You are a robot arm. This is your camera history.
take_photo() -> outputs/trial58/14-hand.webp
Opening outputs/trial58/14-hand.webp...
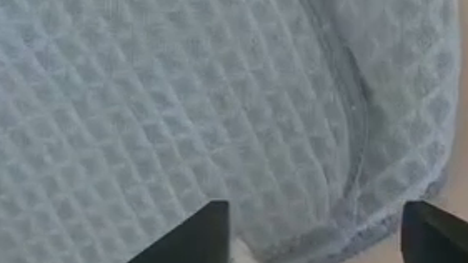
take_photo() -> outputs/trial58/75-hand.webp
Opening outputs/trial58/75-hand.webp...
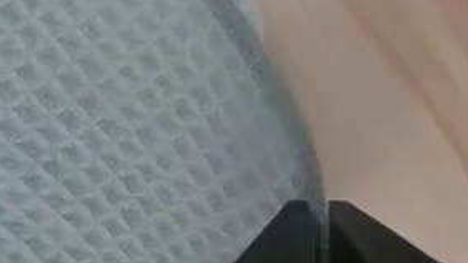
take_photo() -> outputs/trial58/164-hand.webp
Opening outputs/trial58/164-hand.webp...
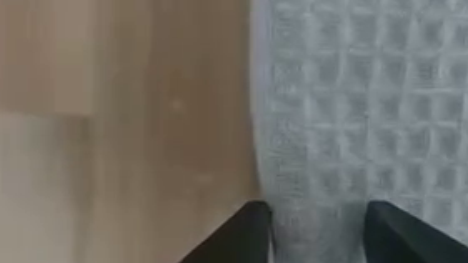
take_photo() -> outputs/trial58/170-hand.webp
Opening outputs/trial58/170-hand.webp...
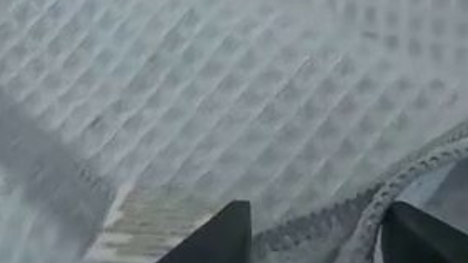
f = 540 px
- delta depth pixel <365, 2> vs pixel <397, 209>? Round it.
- By about 6 cm.
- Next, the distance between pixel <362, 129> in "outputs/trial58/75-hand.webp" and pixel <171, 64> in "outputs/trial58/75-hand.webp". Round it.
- I get 6 cm.
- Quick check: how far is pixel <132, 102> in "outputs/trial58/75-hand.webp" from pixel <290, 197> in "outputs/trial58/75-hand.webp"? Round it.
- The distance is about 5 cm.
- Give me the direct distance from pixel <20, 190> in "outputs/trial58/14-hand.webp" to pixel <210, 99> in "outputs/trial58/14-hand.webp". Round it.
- Roughly 6 cm.
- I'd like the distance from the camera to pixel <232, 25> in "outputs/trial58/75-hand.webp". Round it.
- Depth: 14 cm.
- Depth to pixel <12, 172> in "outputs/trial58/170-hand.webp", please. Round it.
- The camera is 15 cm from pixel <12, 172> in "outputs/trial58/170-hand.webp".
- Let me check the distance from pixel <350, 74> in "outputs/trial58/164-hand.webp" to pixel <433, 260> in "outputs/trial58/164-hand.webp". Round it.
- The distance is about 4 cm.
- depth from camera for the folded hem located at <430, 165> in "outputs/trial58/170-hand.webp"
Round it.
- It's about 13 cm away.
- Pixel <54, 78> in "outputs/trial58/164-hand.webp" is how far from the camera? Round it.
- Somewhere near 11 cm.
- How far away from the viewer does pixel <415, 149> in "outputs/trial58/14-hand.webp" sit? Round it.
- Depth: 15 cm.
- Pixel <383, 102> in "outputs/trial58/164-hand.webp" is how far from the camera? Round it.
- Depth: 10 cm.
